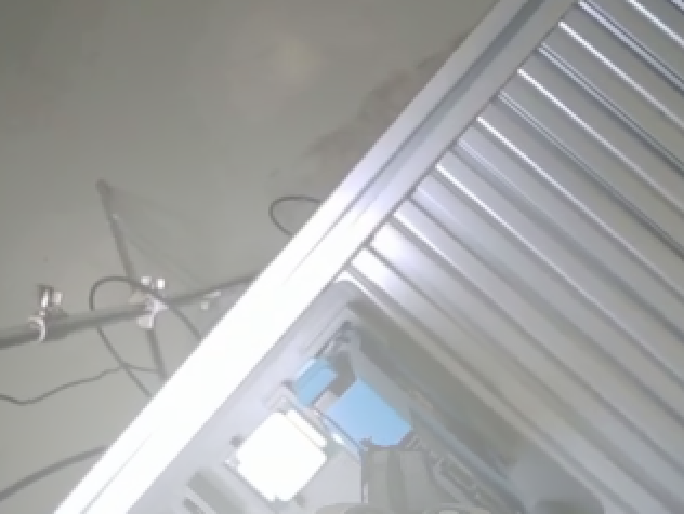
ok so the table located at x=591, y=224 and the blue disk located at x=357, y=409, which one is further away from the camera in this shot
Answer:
The table.
